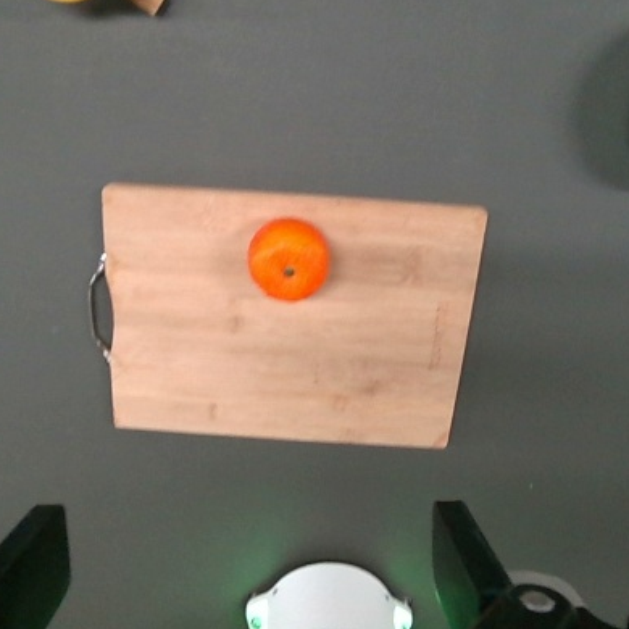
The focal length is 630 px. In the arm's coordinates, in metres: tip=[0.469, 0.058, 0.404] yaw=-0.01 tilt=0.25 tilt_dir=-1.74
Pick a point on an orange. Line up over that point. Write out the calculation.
Orange: pixel (289, 252)
Where the gripper would land: (295, 240)
Gap right in the image ≈ -0.005 m
Gap up in the image ≈ -0.008 m
Image right, in the arm's axes = (cos(yaw), sin(yaw)) = (cos(-0.01), sin(-0.01)) = (1.000, -0.010)
Image up, in the arm's axes = (-sin(yaw), cos(yaw)) = (0.010, 1.000)
Move = gap right × image right + gap up × image up = -0.005 × (1.000, -0.010) + (-0.008) × (0.010, 1.000) = (-0.005, -0.008) m
Target = tip + move = (0.469, 0.058) + (-0.005, -0.008) = (0.464, 0.050) m
Distance to move = √((-0.005)² + (-0.008)²) = 0.009 m
Lined up to begin with (within 0.02 m)? 0.009 < 0.02, so yes
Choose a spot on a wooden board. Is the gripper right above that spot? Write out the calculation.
Wooden board: pixel (357, 363)
Where the gripper would land: (295, 240)
Gap right in the image ≈ 0.053 m
Gap up in the image ≈ -0.129 m
Image right, in the arm's axes = (cos(yaw), sin(yaw)) = (cos(-0.01), sin(-0.01)) = (1.000, -0.010)
Image up, in the arm's axes = (-sin(yaw), cos(yaw)) = (0.010, 1.000)
Move = gap right × image right + gap up × image up = 0.053 × (1.000, -0.010) + (-0.129) × (0.010, 1.000) = (0.052, -0.130) m
Target = tip + move = (0.469, 0.058) + (0.052, -0.130) = (0.521, -0.072) m
Distance to move = √(0.052² + (-0.130)²) = 0.140 m
Lined up (within 0.02 m)? 0.140 ≥ 0.02, so no
